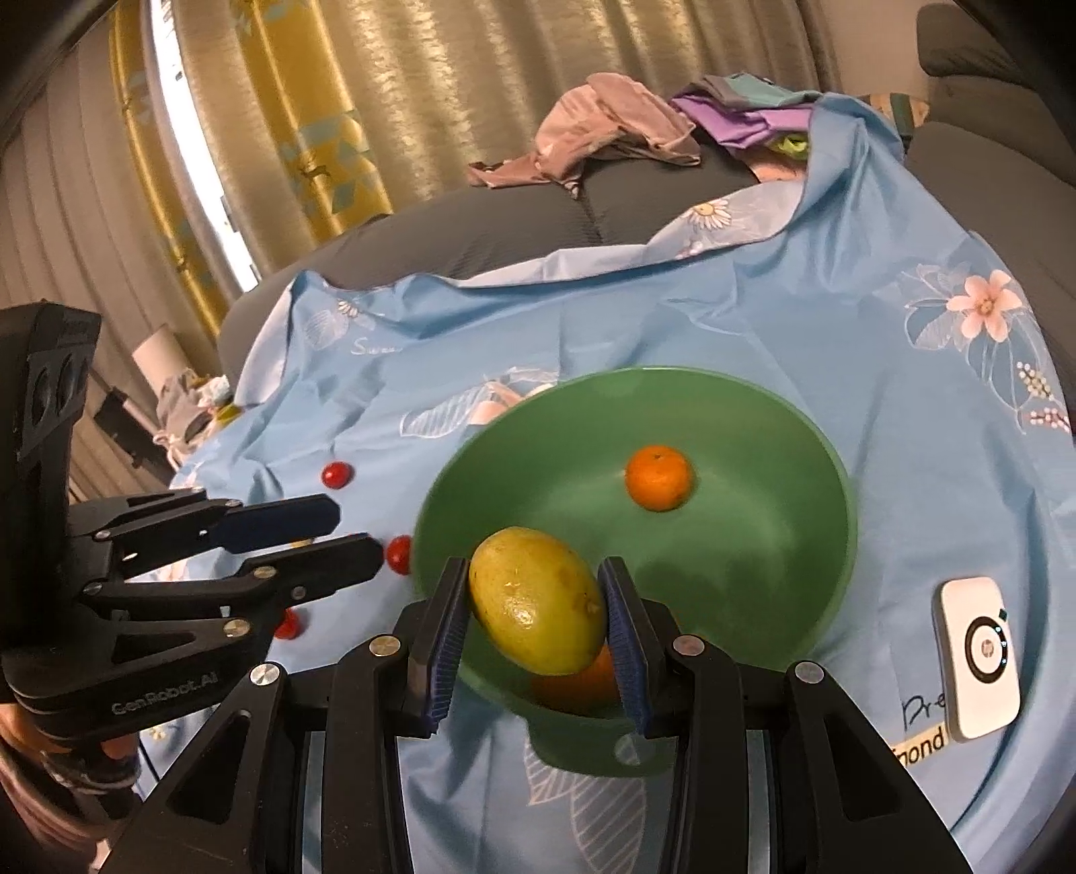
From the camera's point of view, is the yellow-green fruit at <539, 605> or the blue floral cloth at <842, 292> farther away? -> The blue floral cloth.
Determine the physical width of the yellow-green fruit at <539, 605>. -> 0.031 m.
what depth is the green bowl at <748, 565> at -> 0.204 m.
